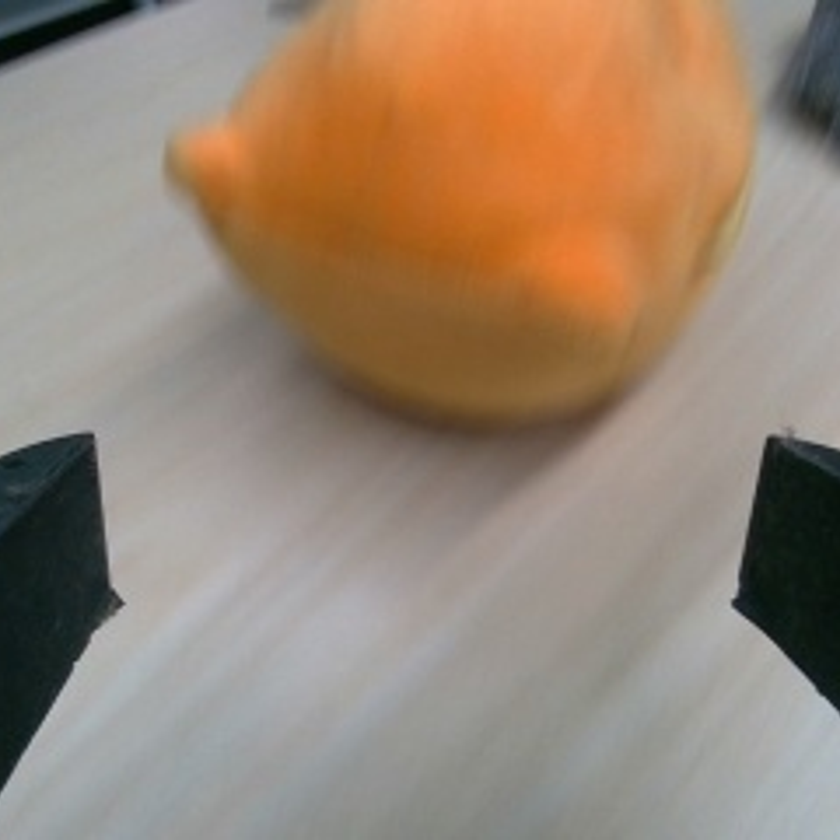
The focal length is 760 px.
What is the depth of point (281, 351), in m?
0.237
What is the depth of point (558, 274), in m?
0.141
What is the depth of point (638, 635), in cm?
16.2
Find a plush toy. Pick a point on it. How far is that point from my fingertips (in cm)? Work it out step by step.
Where the fingertips would meet: pixel (421, 470), depth ≈ 11.4 cm
Plush toy: pixel (463, 180), depth ≈ 14.2 cm
Forward = object depth - fingertip depth = 14.2 - 11.4 = 2.8 cm
Right of the fingertips ≈ 1.0 cm
Down from the fingertips ≈ -5.2 cm
Total distance = √(forward² + right² + down²) = √(2.8² + 1.0² + (-5.2)²) = 6.0 cm
